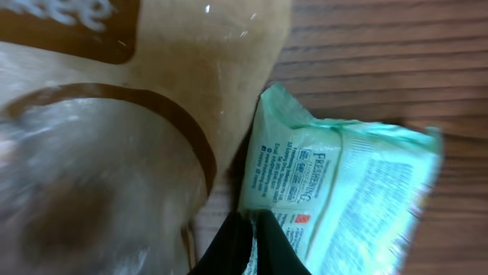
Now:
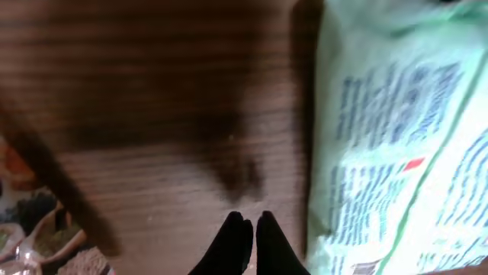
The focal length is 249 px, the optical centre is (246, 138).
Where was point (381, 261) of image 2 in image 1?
out of view
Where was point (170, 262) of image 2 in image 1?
out of view
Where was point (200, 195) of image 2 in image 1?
out of view
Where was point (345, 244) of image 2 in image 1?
out of view
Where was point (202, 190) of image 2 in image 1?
out of view
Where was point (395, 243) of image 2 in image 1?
out of view
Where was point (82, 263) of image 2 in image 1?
out of view
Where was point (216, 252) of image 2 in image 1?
on the gripper
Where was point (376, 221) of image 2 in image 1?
out of view
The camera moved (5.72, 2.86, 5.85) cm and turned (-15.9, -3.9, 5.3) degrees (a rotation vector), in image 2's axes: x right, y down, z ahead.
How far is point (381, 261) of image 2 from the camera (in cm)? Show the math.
Match in image 1: out of view, so can't triangulate
Depth: about 9.5 cm
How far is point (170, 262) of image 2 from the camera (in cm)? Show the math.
Match in image 1: out of view, so can't triangulate
Depth: about 11.9 cm
